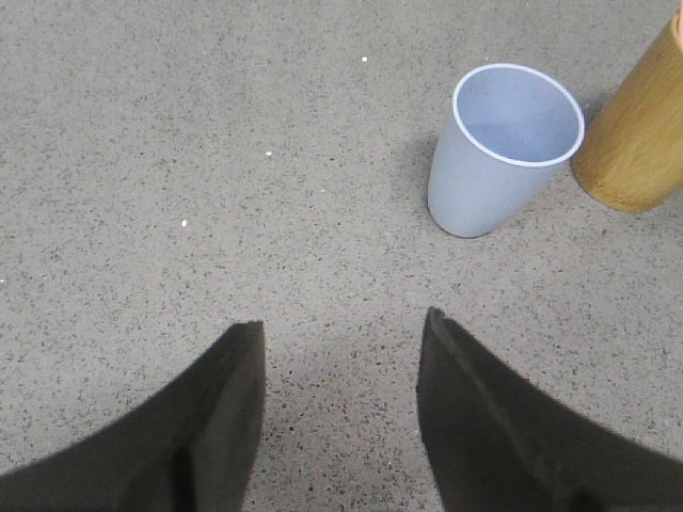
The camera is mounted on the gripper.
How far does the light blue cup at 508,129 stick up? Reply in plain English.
It's 4.2in tall.
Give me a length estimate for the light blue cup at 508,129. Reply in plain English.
That's around 4.5in.
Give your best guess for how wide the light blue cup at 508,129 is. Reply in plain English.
2.8in wide.
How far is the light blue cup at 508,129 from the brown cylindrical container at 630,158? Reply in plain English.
Somewhere around 3.6in.
